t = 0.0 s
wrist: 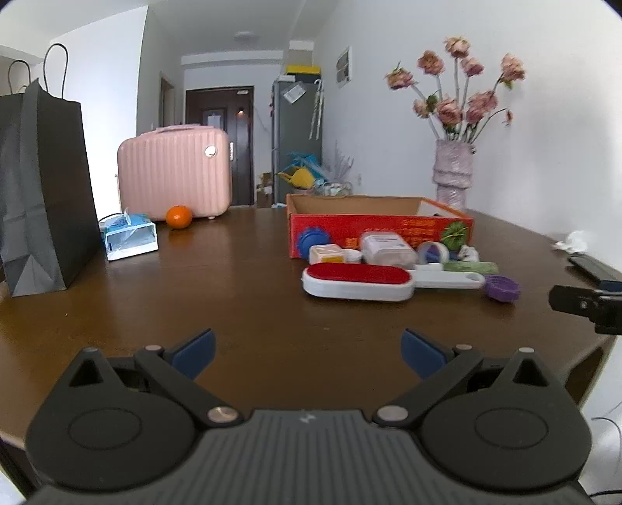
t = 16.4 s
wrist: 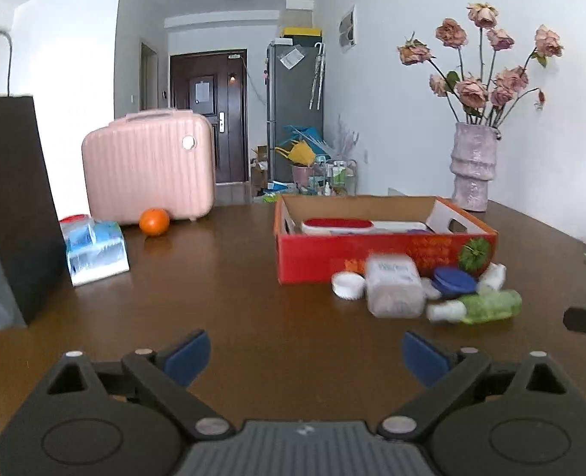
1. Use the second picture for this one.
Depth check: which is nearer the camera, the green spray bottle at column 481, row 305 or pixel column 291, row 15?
The green spray bottle at column 481, row 305
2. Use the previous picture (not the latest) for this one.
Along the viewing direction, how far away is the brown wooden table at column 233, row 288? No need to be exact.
357 mm
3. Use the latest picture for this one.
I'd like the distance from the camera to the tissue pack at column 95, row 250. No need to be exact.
425 mm
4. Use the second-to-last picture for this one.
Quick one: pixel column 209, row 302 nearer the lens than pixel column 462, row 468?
No
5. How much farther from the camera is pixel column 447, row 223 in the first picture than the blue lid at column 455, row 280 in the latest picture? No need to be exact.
77 mm
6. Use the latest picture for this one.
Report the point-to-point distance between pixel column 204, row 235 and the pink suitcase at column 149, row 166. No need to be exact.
199 mm
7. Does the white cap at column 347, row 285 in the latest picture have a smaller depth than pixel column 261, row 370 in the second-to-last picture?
No
